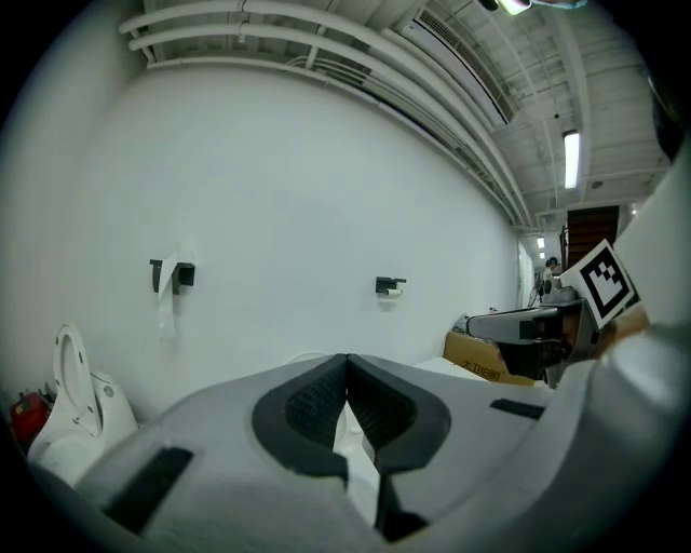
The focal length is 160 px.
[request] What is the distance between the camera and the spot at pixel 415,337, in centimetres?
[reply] 115.9 centimetres
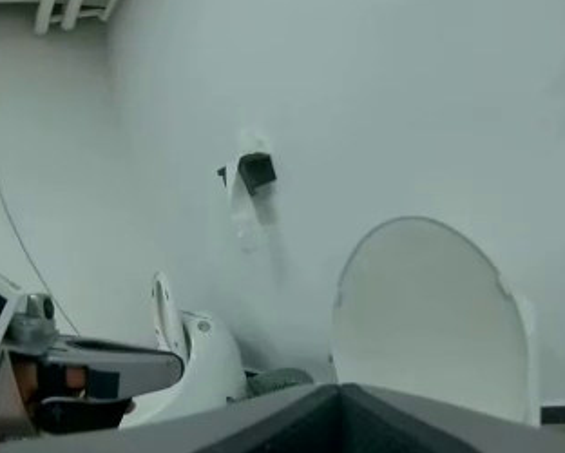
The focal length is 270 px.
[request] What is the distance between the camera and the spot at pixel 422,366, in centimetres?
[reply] 38.5 centimetres
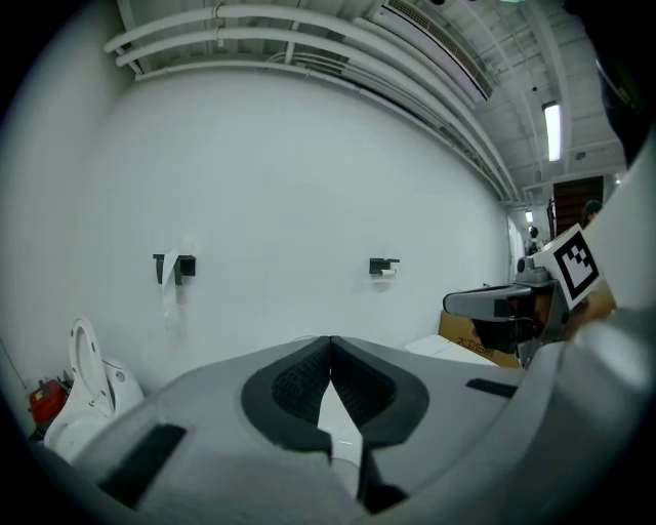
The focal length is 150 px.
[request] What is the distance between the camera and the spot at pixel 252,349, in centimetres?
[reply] 71.1 centimetres
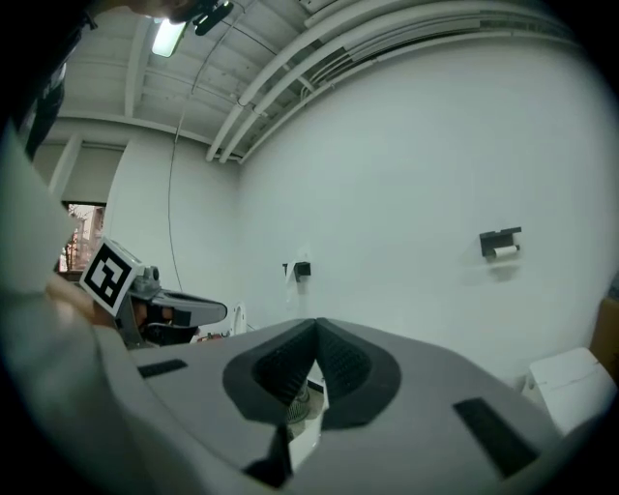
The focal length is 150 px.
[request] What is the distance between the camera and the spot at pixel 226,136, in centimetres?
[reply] 157.8 centimetres
